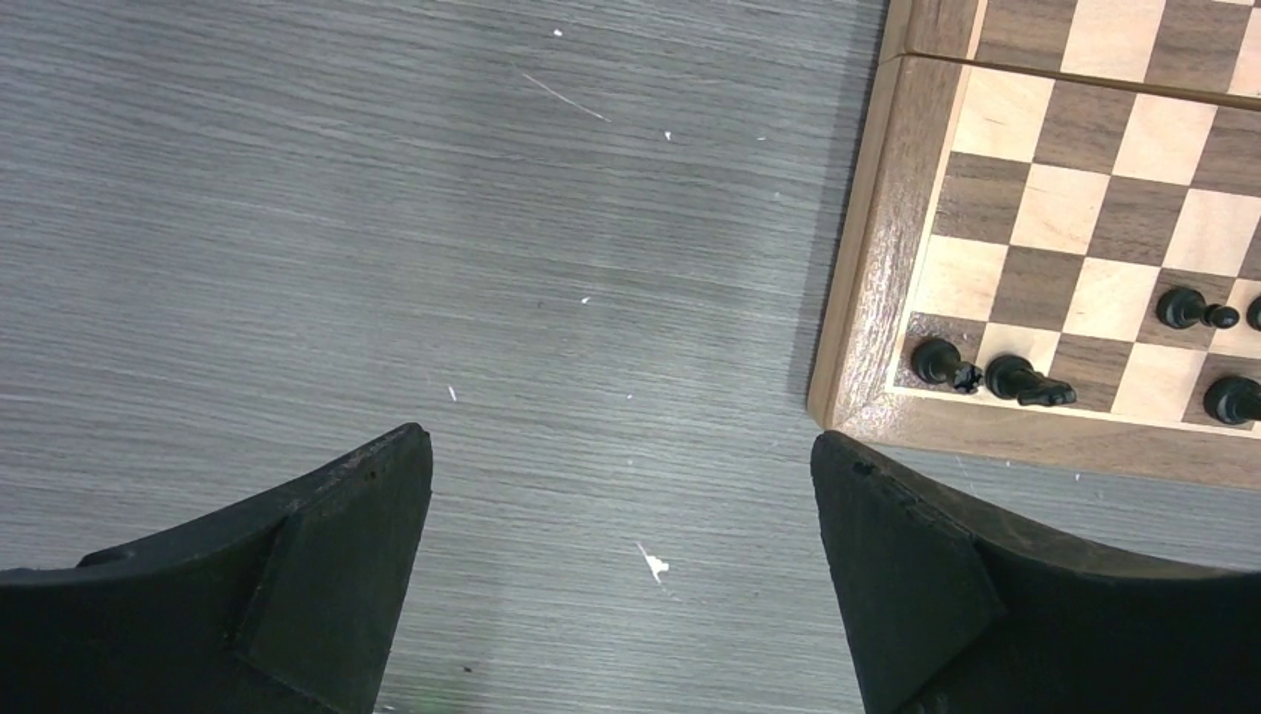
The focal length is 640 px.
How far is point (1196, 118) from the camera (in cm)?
22.8
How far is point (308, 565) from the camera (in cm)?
9.2
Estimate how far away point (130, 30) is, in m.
0.24
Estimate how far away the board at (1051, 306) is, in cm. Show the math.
Real size ≈ 14.4 cm
Endpoints: (1032, 461), (1080, 83)
Size in pixels = √((1080 − 1032)² + (461 − 83)²) = 381 px
Depth = focal length × real size / size in pixels = 640 × 14.4 / 381 = 24.2 cm
